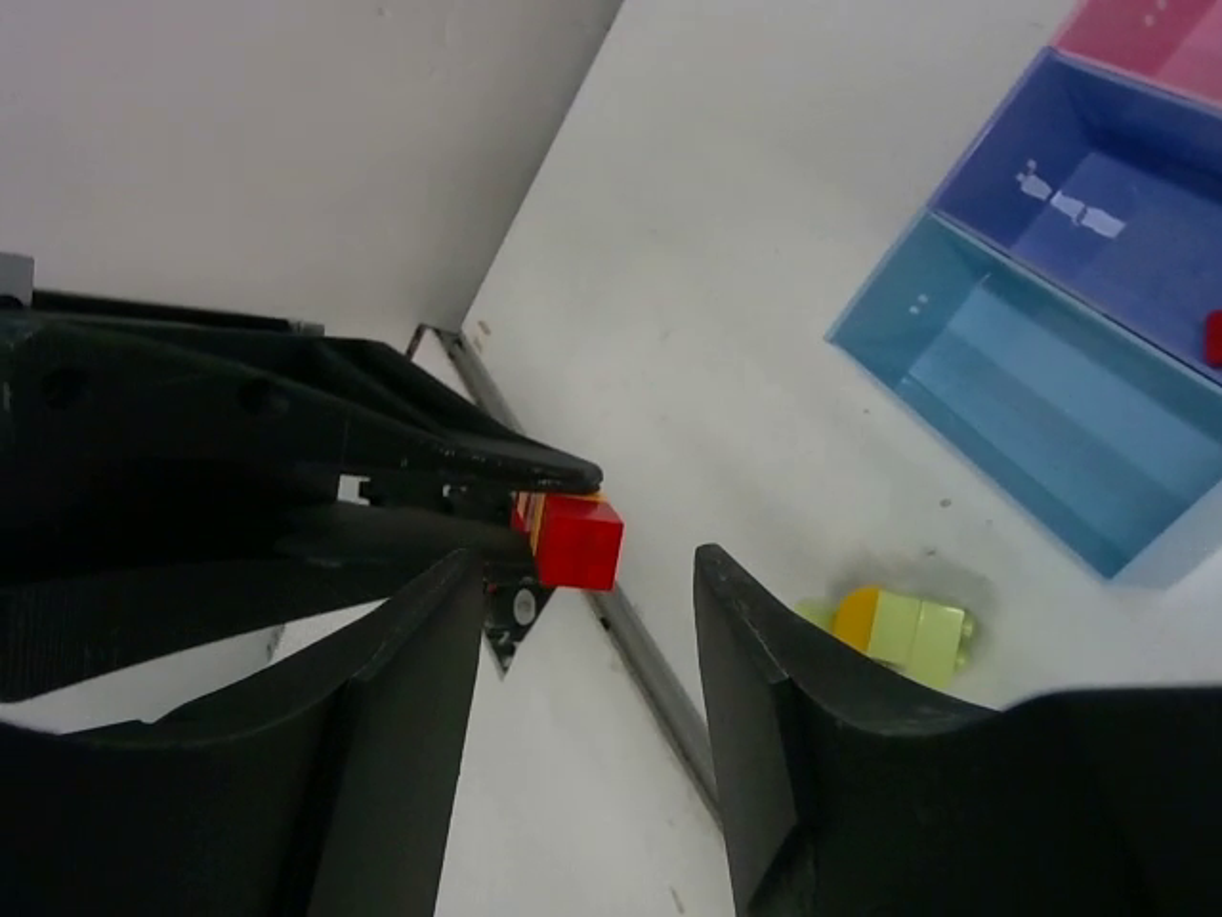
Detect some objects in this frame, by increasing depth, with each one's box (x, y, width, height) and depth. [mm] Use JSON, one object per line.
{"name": "dark blue bin", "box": [829, 216, 393, 361], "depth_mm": 334}
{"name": "dark blue bin", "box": [934, 52, 288, 328], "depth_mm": 349}
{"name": "yellow green toy block", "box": [794, 586, 182, 104], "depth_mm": 350}

